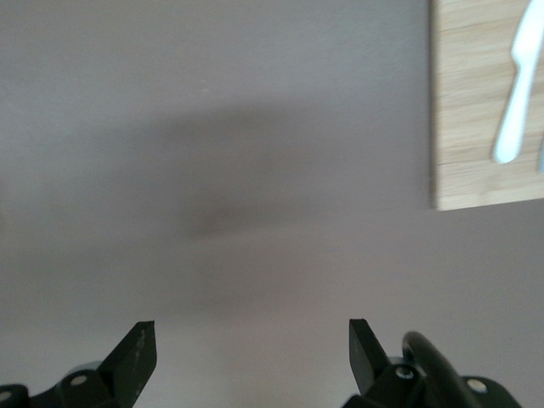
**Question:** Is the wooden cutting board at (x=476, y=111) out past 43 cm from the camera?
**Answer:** no

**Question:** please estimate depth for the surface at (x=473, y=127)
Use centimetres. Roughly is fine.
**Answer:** 34 cm

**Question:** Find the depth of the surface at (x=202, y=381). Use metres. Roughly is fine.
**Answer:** 0.49 m

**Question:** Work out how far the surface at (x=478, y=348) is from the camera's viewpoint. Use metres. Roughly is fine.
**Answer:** 0.45 m

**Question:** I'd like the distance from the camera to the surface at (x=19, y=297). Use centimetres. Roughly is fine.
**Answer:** 45 cm

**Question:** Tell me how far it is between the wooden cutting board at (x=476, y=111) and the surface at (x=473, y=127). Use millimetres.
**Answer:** 15 mm

